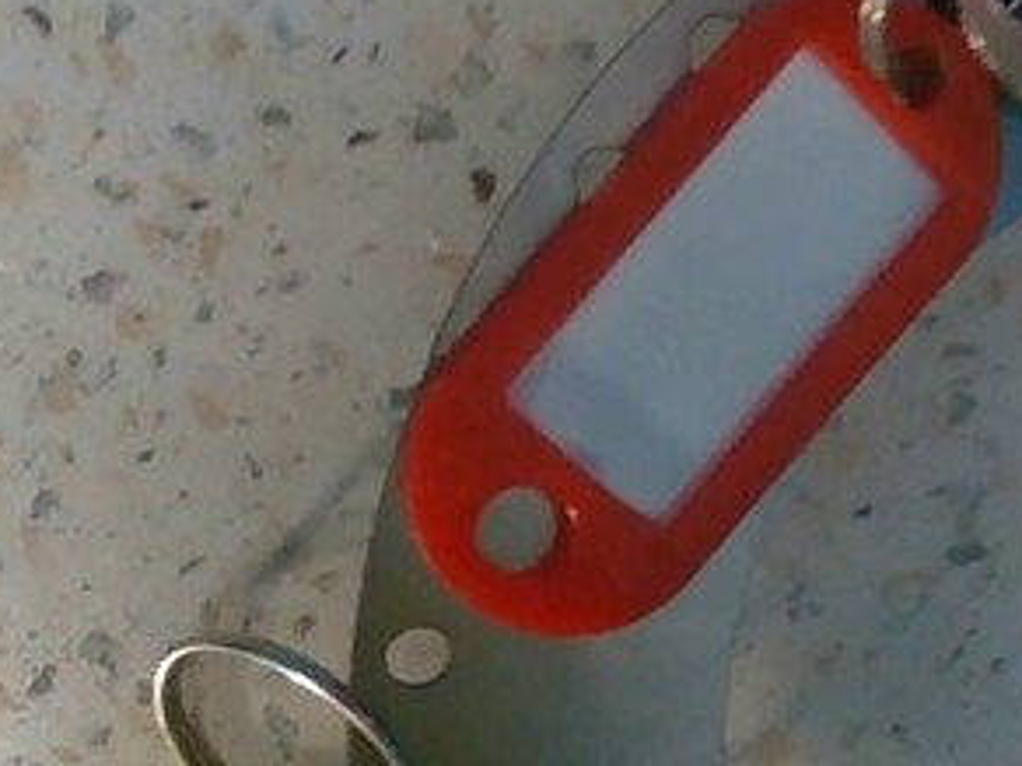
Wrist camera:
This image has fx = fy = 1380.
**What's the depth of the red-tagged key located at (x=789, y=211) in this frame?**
about 9.0 cm

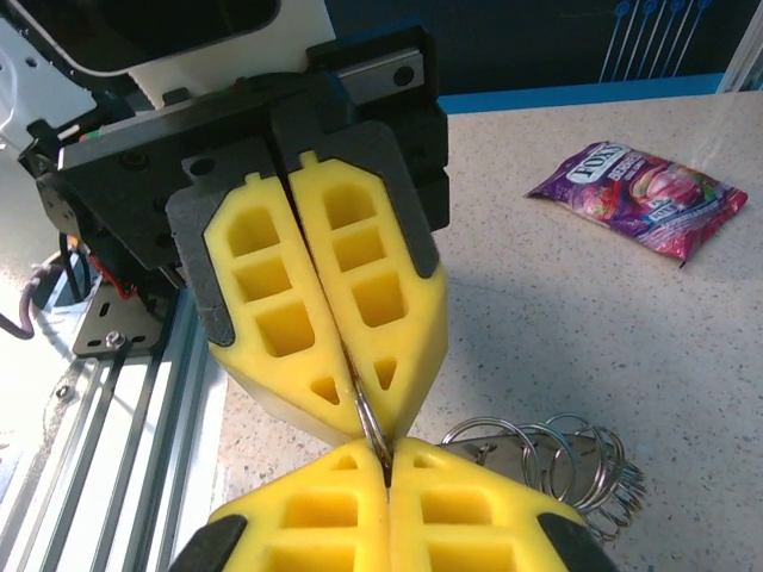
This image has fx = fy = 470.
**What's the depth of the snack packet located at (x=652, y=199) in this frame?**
about 42.7 cm

